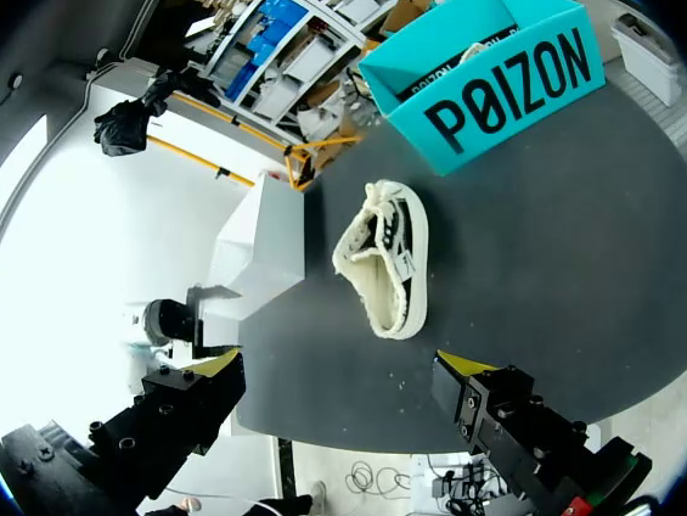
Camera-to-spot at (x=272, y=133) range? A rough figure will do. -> It's about 233 centimeters away.
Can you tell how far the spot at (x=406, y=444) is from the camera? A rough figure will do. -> It's roughly 28 centimeters from the lens.
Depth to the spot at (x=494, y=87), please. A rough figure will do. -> The camera is 24 centimeters from the spot at (x=494, y=87).
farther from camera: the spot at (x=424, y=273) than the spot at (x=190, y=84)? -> no
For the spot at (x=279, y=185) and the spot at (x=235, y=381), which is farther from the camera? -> It would be the spot at (x=279, y=185).
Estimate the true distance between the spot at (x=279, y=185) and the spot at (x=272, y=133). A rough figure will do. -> They're about 203 centimeters apart.
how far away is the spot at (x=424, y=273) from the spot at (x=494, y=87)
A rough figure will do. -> ~29 centimeters
